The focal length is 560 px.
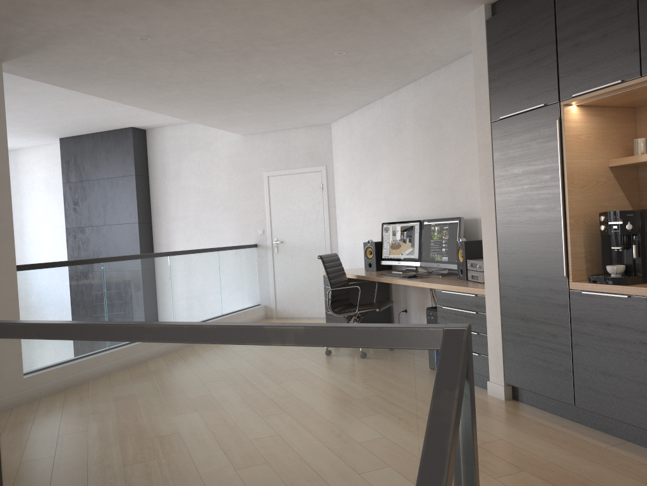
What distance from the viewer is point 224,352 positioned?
1.47 m

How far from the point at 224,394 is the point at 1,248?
3.65m

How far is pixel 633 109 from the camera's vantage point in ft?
11.3

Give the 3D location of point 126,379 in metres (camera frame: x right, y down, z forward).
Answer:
(-0.56, 0.39, 1.60)

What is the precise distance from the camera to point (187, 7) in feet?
11.7

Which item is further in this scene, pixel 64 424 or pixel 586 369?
pixel 586 369

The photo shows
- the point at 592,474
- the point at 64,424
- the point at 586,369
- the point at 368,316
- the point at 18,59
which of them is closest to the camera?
the point at 64,424

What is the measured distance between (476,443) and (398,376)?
22 cm

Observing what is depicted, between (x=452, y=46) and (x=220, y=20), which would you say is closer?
(x=220, y=20)

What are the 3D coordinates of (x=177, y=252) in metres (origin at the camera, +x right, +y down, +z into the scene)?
(-1.68, 0.11, 6.48)

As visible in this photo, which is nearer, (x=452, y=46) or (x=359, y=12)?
(x=359, y=12)

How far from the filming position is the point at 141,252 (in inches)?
342

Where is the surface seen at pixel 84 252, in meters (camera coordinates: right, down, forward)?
(-3.87, 0.15, 9.07)

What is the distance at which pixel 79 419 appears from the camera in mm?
1675

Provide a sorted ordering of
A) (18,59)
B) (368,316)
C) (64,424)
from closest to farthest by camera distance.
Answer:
1. (64,424)
2. (18,59)
3. (368,316)

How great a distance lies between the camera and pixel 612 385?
3.04 metres

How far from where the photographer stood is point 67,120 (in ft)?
26.0

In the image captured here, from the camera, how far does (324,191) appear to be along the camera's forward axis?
306 inches

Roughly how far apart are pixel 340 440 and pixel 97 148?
8577 mm

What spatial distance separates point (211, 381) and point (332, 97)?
5137 mm

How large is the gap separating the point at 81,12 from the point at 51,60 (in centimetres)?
107

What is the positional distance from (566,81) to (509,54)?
54 centimetres

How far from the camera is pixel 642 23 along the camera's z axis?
2.75m
